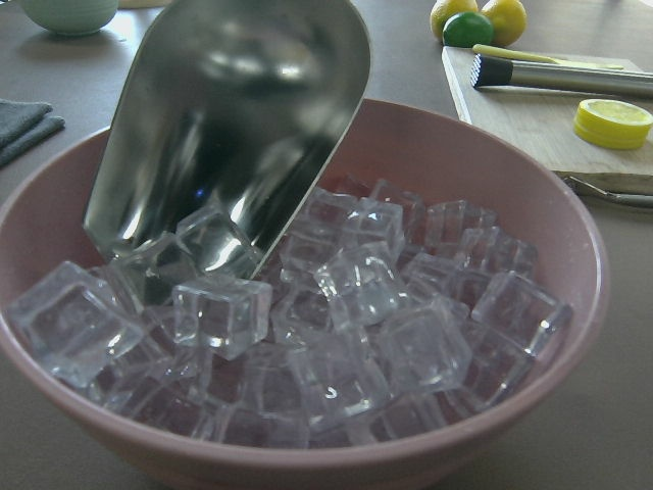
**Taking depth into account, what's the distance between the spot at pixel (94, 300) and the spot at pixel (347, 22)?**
The real-world distance between the spot at pixel (94, 300) and the spot at pixel (347, 22) is approximately 14.9 centimeters.

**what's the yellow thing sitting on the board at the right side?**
a cut piece of lemon

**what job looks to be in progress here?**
Ice cubes are being scooped from a bowl.

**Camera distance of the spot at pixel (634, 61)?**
The image puts the spot at pixel (634, 61) at a depth of 66.3 centimeters.

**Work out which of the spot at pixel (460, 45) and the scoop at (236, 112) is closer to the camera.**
When the spot at pixel (460, 45) and the scoop at (236, 112) are compared by distance to the camera, the closer is the scoop at (236, 112).

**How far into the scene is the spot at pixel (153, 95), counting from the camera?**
The depth of the spot at pixel (153, 95) is 20.6 centimeters.

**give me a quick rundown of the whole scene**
A pink bowl full of clear ice cubes sits on a grey surface, with a shiny metal scoop dipped into it. Behind it on the right is a light board with a cut lemon and a metal tool with a black end, and some yellow and green citrus fruit sits beyond that. On the left there's a folded dark cloth and part of a pale green bowl.

